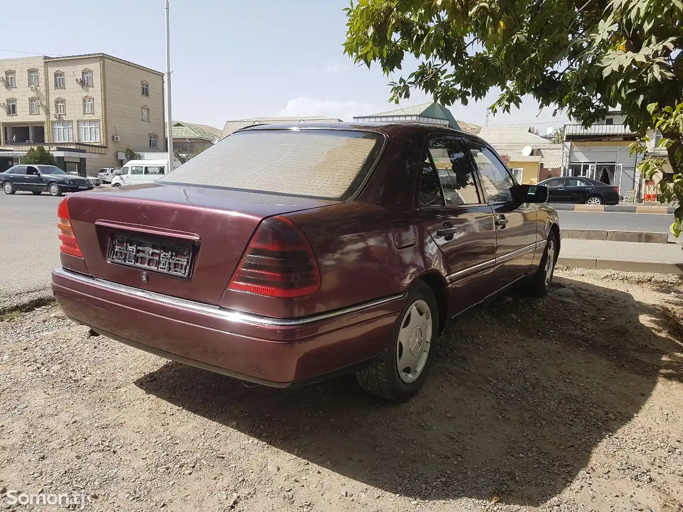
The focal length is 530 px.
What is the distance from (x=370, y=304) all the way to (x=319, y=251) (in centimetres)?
44

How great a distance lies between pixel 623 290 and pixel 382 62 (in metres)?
3.88

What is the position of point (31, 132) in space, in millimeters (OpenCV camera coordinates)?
(-32236, -12863, 54906)

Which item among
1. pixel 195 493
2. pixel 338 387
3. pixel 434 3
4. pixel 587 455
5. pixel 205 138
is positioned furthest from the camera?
pixel 205 138

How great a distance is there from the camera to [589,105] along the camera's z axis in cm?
559

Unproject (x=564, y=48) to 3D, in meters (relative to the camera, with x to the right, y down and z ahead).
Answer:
(1.80, -1.67, 4.24)

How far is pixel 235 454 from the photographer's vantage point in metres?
2.55

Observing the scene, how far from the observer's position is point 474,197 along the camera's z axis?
3.84 meters

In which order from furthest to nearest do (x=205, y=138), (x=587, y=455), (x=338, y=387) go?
(x=205, y=138) > (x=338, y=387) > (x=587, y=455)

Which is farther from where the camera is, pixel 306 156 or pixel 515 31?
pixel 515 31

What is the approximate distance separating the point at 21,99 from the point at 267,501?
63.0 m

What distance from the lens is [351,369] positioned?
8.56 ft

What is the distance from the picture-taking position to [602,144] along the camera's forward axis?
34.4 metres

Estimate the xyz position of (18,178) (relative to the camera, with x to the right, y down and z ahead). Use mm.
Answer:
(-15333, -3699, 25047)

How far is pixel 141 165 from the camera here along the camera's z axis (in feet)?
94.4

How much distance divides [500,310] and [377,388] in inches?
100

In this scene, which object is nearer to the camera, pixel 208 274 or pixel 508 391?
pixel 208 274

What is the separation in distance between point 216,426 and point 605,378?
2.69 m

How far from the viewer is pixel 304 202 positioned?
260cm

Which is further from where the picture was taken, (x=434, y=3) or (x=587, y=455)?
(x=434, y=3)

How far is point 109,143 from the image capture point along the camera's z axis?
51.6 m

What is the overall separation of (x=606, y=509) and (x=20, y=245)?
8556 millimetres

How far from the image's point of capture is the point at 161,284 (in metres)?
2.54
